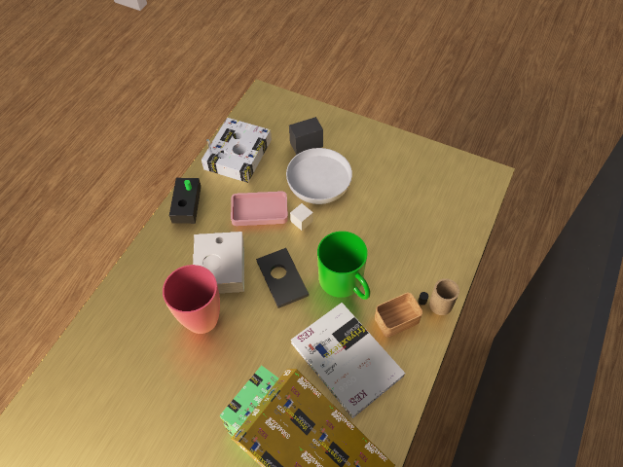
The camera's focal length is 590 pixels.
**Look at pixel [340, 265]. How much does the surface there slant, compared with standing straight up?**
around 90°

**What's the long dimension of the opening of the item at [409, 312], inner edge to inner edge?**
around 7 cm

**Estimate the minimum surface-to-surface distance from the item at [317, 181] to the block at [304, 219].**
around 2 cm

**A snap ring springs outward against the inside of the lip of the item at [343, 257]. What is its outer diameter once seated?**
around 9 cm

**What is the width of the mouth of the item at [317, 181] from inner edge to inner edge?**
around 14 cm

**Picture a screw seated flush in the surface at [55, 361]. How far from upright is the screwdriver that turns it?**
around 0°

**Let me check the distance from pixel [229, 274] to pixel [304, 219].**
around 20 cm

